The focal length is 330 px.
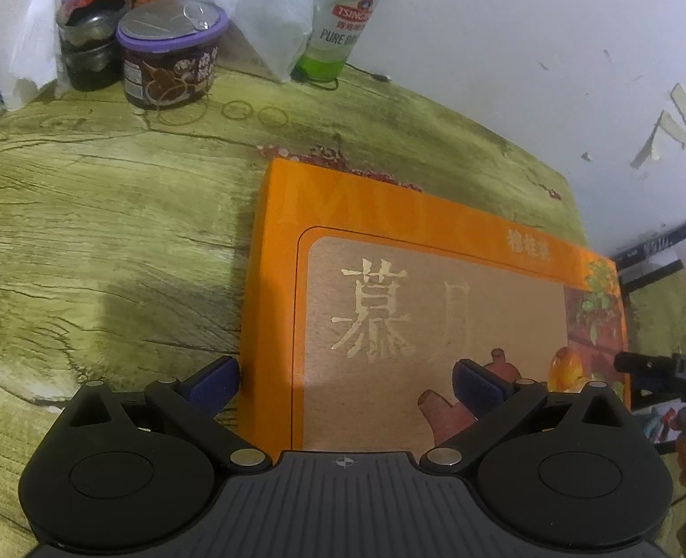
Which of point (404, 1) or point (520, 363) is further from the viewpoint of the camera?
point (404, 1)

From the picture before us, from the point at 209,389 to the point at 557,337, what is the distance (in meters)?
0.231

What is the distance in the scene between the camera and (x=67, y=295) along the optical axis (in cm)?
17.0

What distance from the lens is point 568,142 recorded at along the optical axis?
17.17 inches

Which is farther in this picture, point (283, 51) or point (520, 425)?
point (283, 51)

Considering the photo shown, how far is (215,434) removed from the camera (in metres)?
0.068

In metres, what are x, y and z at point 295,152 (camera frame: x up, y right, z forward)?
(0.113, -0.043, 0.284)

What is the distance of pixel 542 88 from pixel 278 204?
440mm

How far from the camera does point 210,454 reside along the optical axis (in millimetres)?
62

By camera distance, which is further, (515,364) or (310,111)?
(310,111)

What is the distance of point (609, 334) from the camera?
0.253m

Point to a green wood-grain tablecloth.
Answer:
(123, 212)

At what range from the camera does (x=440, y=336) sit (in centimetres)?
16.6

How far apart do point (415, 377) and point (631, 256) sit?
0.979 meters

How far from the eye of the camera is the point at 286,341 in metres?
0.137

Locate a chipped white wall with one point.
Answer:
(523,57)

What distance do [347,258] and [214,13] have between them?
0.848 ft

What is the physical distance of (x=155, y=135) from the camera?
0.776 feet

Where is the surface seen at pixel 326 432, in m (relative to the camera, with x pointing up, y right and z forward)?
(-0.065, -0.007, 0.131)
